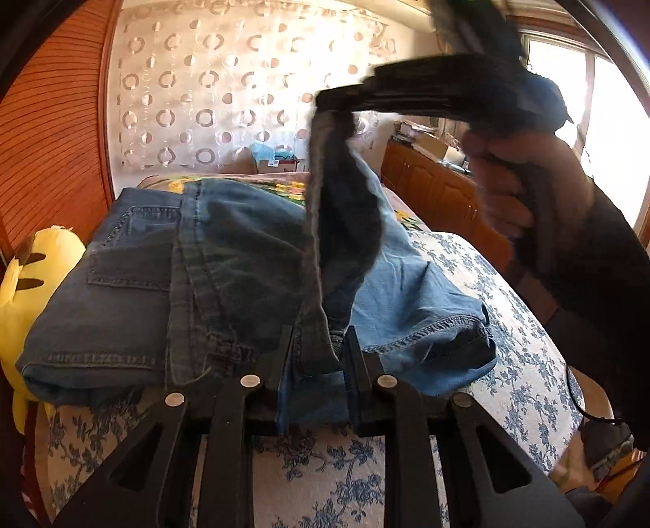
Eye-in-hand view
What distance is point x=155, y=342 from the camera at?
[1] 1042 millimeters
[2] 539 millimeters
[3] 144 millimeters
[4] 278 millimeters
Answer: [3]
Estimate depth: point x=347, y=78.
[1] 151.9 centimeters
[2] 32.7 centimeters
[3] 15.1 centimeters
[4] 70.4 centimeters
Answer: [1]
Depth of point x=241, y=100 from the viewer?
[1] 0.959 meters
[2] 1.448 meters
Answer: [2]
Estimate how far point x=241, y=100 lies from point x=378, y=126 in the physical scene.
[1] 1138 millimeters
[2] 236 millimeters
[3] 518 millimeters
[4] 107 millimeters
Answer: [1]
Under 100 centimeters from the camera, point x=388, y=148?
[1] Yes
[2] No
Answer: [2]
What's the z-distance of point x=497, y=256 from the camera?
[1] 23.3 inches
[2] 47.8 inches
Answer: [2]
